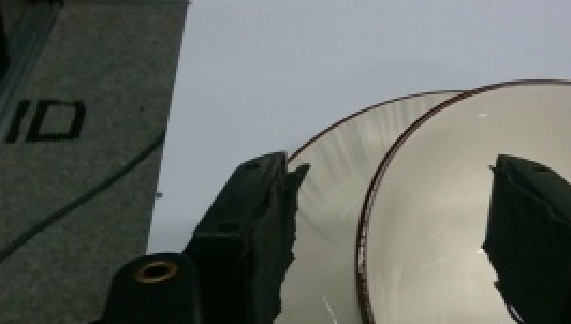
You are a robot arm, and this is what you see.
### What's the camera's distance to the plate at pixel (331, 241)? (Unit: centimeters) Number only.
16.7

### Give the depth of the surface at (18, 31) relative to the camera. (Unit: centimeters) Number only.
126.4

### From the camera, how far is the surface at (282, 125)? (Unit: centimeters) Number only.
21.4

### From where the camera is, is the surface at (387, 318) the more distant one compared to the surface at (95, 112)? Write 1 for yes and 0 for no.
0

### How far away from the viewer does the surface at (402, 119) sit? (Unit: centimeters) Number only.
17.9

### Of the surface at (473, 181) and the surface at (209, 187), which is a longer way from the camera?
surface at (209, 187)

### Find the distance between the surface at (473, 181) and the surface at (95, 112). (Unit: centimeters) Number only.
104.6

